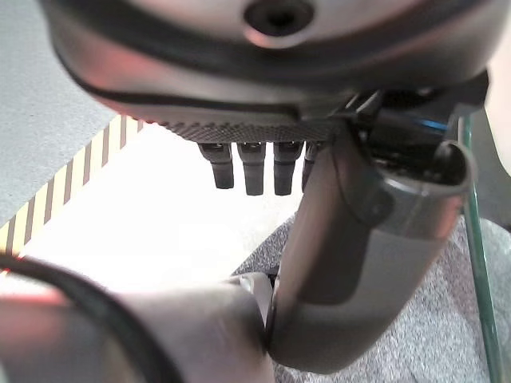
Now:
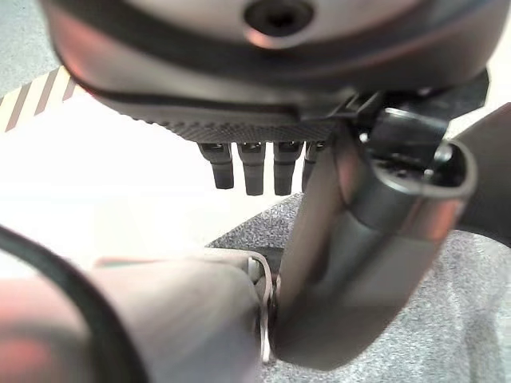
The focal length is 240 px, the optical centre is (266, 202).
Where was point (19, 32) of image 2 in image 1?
[33, 137]
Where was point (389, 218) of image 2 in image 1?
on the gripper
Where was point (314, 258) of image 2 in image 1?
on the gripper
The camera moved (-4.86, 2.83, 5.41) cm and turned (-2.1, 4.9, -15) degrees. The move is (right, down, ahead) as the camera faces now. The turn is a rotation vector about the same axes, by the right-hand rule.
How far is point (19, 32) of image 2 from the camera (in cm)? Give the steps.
Same point in image 1: (33, 137)
Lens distortion: too large to triangulate
Estimated depth ≈ 54.0 cm
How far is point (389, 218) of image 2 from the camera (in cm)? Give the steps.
Same point in image 1: it moves with the camera, so can't triangulate
Estimated depth ≈ 4.2 cm
